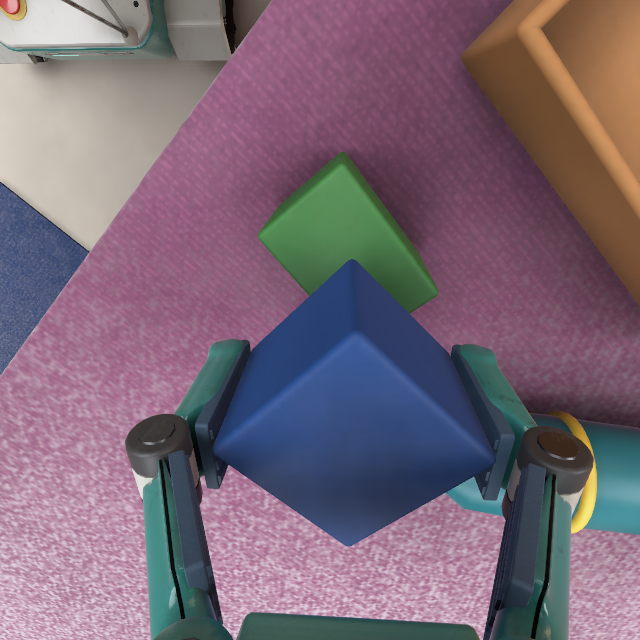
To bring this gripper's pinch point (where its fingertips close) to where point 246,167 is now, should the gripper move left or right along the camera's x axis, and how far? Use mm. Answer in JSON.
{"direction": "left", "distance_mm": 43}

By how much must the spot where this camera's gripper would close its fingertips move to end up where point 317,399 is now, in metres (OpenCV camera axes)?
(-0.010, -0.005, -0.047)

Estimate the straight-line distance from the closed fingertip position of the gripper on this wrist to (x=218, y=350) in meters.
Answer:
0.045

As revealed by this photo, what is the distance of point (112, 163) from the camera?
968 mm

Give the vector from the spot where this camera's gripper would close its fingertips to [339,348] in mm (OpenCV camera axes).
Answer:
(-6, -16, -53)

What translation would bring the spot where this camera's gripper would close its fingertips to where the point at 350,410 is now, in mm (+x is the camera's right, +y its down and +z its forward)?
(-3, -2, -47)

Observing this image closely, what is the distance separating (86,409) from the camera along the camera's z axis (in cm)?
25.0

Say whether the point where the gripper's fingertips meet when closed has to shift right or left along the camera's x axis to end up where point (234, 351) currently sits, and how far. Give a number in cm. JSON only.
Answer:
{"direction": "left", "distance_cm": 3.8}

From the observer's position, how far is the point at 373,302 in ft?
0.338

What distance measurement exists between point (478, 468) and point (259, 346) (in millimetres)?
75

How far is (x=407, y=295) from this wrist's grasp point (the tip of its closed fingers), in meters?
0.041

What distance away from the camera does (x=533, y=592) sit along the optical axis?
6.7cm

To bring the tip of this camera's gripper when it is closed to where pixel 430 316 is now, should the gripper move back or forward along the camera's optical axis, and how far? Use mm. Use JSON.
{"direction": "forward", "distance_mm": 72}

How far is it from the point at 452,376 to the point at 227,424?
0.065 m

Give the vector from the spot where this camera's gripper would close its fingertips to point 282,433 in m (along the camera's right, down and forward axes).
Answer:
(-0.019, 0.004, -0.042)

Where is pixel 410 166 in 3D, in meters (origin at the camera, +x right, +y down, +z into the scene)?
(0.040, -0.068, 0.173)

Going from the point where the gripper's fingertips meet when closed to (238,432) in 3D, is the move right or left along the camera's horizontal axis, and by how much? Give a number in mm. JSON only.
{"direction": "left", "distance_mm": 29}

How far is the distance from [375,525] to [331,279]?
0.070 metres

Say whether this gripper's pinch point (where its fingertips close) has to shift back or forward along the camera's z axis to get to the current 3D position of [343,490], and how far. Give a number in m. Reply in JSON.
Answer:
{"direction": "back", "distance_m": 0.035}

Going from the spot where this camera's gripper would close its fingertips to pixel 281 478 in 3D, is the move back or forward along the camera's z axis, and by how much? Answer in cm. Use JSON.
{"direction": "back", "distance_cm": 3.6}
